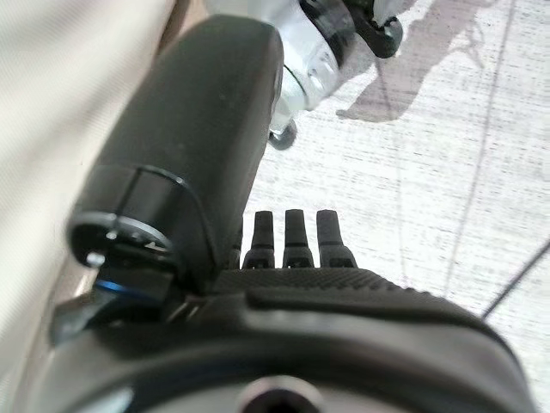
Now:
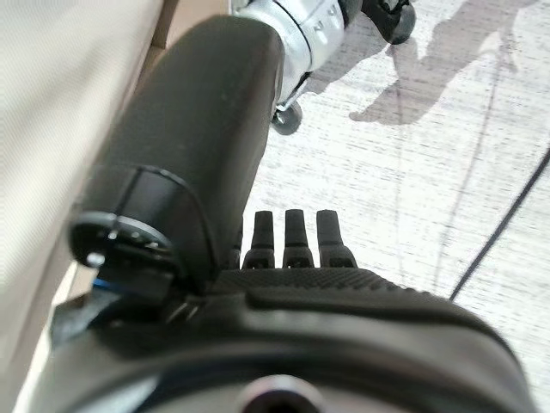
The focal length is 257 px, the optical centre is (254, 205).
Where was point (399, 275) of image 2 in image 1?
[398, 280]
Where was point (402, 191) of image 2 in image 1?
[398, 199]
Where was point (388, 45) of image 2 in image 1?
[378, 59]
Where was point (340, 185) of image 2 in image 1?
[338, 195]
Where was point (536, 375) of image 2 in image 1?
[535, 369]
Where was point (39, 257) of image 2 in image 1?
[48, 293]
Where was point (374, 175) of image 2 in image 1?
[370, 185]
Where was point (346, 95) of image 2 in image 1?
[340, 108]
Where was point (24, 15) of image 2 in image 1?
[24, 56]
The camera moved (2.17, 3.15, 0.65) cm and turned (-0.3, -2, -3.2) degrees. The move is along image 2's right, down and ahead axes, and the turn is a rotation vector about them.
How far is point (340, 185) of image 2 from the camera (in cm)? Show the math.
Match in image 1: (338, 195)
Lens distortion: small
Without the rotation = (338, 195) rotated by (0.3, 2, 3.2) degrees = (349, 199)
Shift in y = 199 − 185 = 14 px
Pixels from centre = 199 − 205 = -6 px
Depth = (focal length × move down − pixels from centre × move ahead) / shift = (257 × 3.15 − (-6) × 0.65) / 14 = (809.55 − (-3.9)) / 14 = 813.45 / 14 = 58.1 cm
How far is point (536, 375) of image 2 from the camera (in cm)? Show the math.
Match in image 1: (535, 369)
Lens distortion: too large to triangulate
Estimated depth ≈ 51.7 cm
